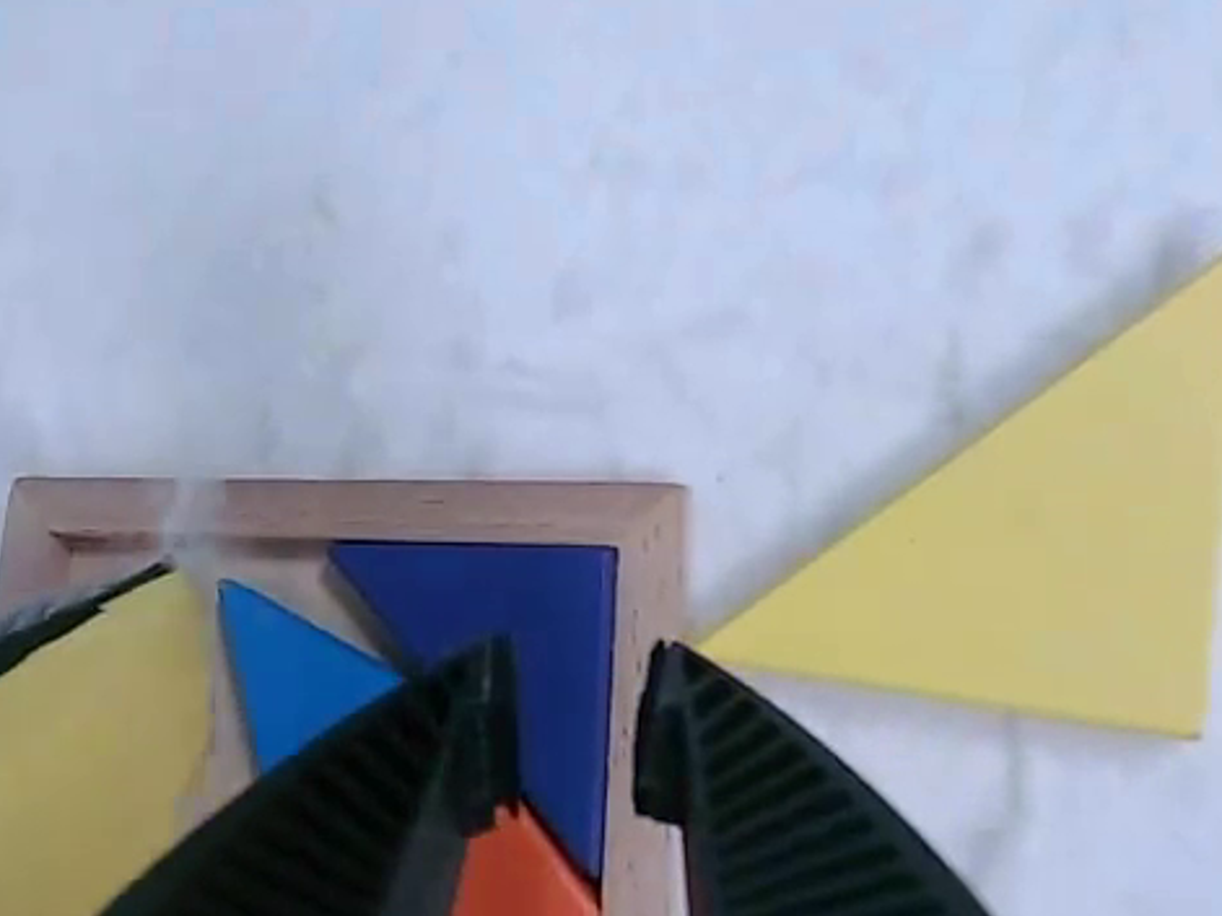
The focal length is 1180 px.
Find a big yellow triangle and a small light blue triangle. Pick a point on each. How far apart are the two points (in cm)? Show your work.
Big yellow triangle: pixel (1041, 548), depth ≈ 16.7 cm
Small light blue triangle: pixel (291, 665), depth ≈ 18.9 cm
Gap across the image ≈ 11.2 cm
Depth gap = 18.9 − 16.7 = 2.2 cm
Straight-line distance = √(gap across the image² + depth gap²) = √(11.2² + 2.2²) = 11.4 cm
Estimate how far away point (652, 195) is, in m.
0.198
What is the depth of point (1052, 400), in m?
0.169
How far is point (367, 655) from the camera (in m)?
0.191
